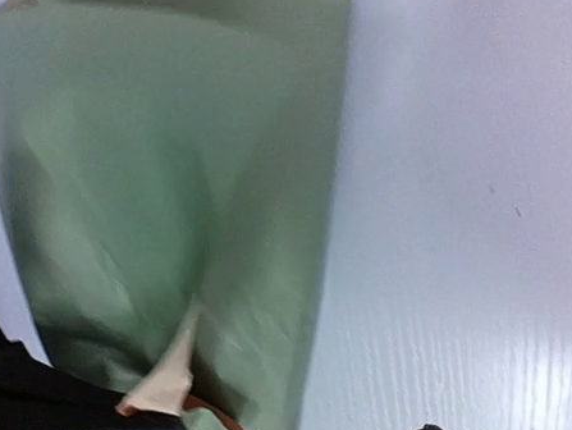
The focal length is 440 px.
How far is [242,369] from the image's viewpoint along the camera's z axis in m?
0.216

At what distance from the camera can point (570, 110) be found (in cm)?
13.3

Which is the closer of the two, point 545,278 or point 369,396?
point 545,278

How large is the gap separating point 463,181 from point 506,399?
90 mm

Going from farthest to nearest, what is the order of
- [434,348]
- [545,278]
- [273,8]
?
[273,8] → [434,348] → [545,278]

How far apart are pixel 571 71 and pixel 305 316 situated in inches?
6.06

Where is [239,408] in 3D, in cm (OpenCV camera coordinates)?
(-2.4, 10.2, 21.6)

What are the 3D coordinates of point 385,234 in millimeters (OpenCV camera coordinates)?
(41, 8, 177)

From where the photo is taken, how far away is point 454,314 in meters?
0.164

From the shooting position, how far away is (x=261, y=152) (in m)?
0.201

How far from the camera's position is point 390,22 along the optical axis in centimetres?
16.6

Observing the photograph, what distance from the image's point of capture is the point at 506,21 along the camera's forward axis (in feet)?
0.463

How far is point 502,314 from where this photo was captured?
0.153 meters

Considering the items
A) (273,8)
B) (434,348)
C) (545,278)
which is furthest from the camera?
(273,8)

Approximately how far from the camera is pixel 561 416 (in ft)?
0.462

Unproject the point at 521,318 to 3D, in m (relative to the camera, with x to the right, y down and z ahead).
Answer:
(0.091, 0.038, 0.150)

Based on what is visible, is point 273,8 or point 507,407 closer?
point 507,407

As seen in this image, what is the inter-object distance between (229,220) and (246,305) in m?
0.042

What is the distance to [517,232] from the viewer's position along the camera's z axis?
5.85 inches

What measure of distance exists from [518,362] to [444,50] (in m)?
0.125

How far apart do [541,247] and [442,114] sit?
0.063 m

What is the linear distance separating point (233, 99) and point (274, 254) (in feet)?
0.245
